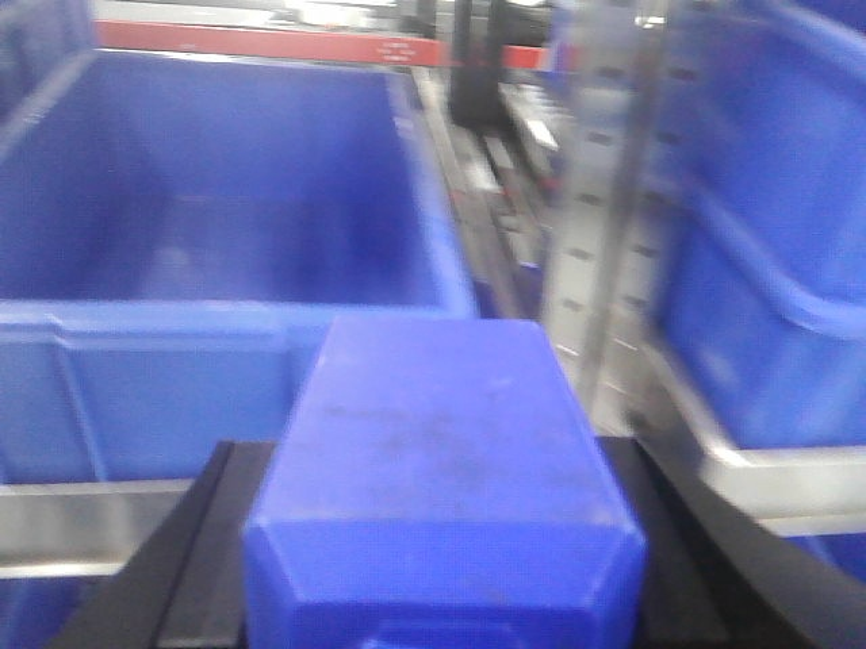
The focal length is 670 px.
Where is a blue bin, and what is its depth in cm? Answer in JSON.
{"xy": [440, 506], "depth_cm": 7.0}
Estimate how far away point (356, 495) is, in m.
0.07
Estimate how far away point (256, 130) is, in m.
0.82
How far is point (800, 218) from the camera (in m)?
0.48
